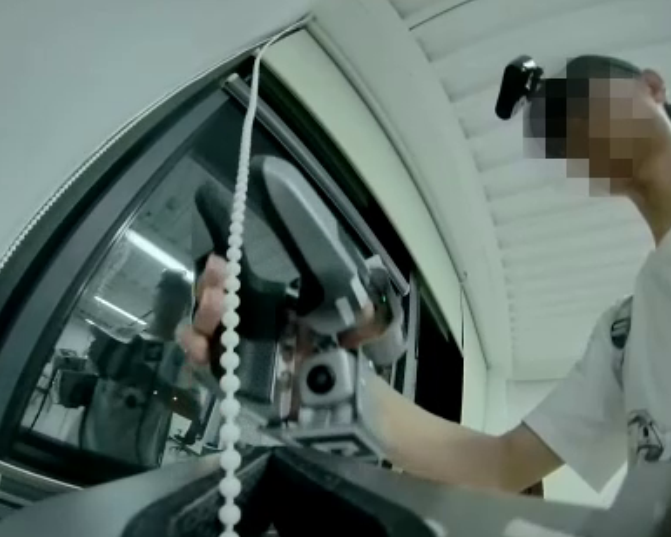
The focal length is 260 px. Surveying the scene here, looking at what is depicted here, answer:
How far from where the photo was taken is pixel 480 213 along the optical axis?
59.99 inches

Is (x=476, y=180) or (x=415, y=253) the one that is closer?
(x=415, y=253)

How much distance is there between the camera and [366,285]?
17.3 centimetres

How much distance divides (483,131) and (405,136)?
1.655 ft

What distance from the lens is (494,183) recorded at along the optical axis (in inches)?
59.72

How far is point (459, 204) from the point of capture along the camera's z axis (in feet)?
4.640

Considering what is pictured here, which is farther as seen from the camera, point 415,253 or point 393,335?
point 415,253

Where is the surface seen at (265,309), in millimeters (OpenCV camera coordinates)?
(-44, 26, 163)

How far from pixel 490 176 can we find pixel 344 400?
68.39 inches

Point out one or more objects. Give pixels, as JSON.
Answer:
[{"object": "chain", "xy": [232, 401]}]

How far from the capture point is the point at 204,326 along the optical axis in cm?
12.1

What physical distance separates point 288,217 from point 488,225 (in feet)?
5.968

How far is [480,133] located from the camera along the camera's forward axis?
132.2 cm

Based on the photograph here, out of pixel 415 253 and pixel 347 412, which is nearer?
pixel 347 412

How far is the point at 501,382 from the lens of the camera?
100.98 inches

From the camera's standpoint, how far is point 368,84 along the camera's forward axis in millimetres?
1012

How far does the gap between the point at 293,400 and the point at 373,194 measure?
72.1 centimetres

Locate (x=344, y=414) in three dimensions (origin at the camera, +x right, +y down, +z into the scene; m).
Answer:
(0.007, 0.075, 0.126)
